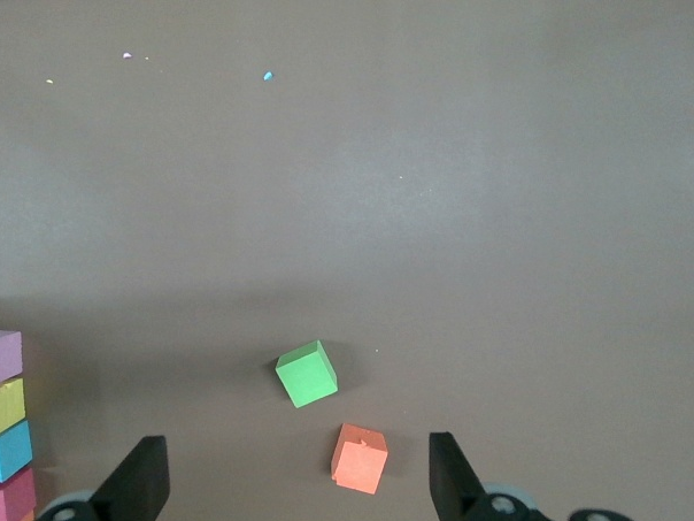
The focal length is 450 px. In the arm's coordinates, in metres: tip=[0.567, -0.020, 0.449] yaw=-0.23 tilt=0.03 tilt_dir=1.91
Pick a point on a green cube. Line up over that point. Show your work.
Green cube: pixel (305, 368)
Going straight down, the gripper lands at: (324, 292)
Gap right in the picture ≈ -0.024 m
Gap up in the picture ≈ -0.091 m
Picture right, in the arm's axes = (cos(yaw), sin(yaw)) = (cos(-0.23), sin(-0.23)) = (0.974, -0.228)
Picture up, in the arm's axes = (-sin(yaw), cos(yaw)) = (0.228, 0.974)
Move = gap right * picture right + gap up * picture up = -0.024 * (0.974, -0.228) + (-0.091) * (0.228, 0.974) = (-0.044, -0.083) m
Target = tip + move = (0.567, -0.020) + (-0.044, -0.083) = (0.523, -0.103) m
Distance to move = sqrt((-0.044)^2 + (-0.083)^2) = 0.094 m
Lined up already (within 0.02 m)? 0.094 >= 0.02, so no
